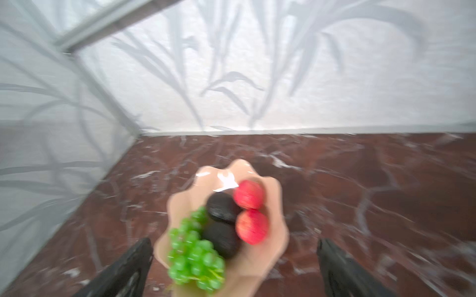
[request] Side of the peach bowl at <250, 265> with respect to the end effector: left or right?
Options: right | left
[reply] right
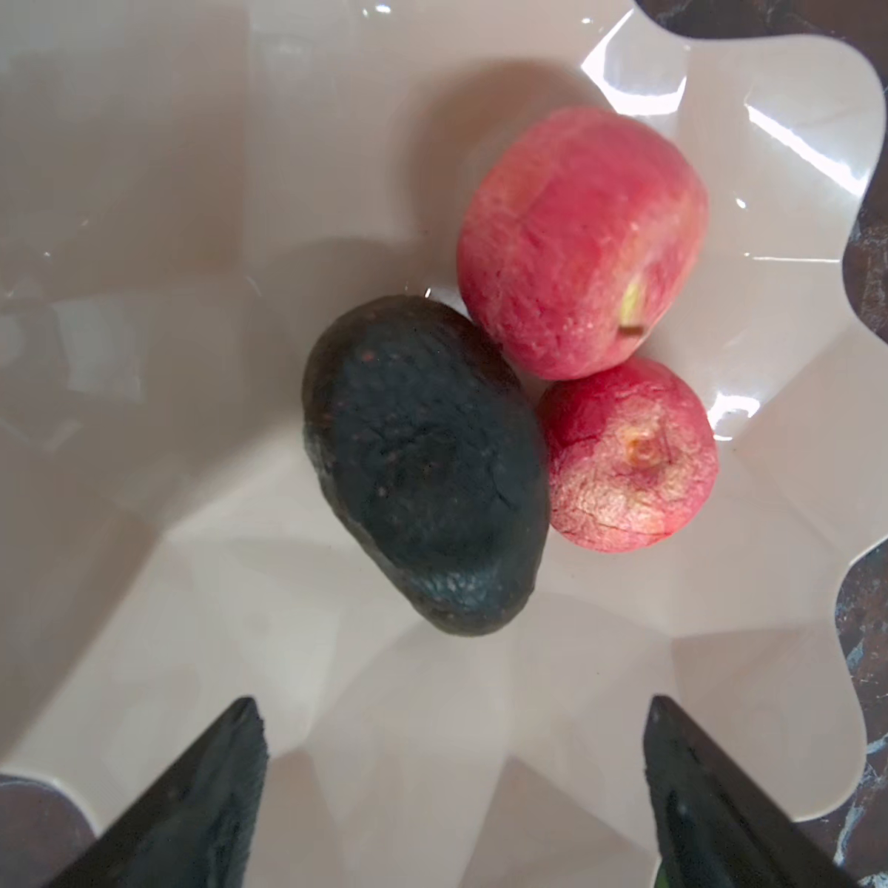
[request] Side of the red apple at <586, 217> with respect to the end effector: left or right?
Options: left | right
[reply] right
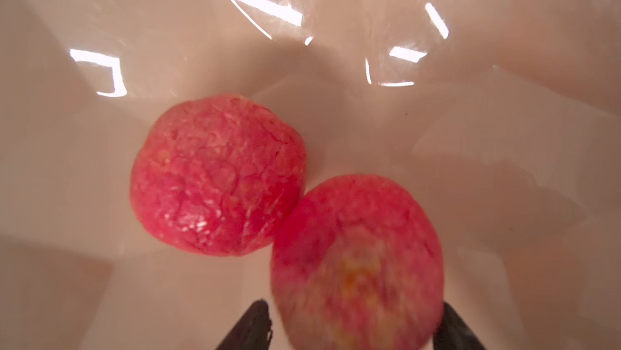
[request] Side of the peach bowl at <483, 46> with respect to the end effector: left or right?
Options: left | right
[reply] right
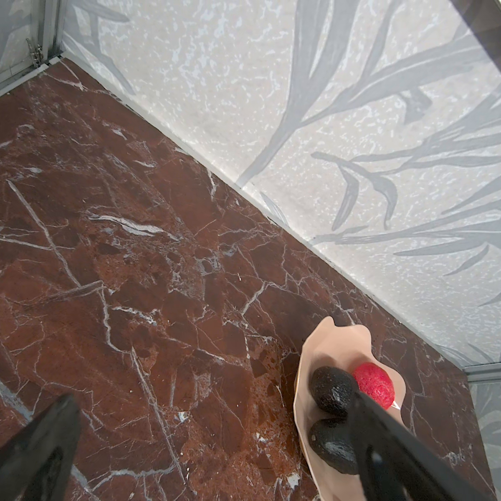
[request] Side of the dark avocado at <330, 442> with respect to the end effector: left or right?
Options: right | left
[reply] right
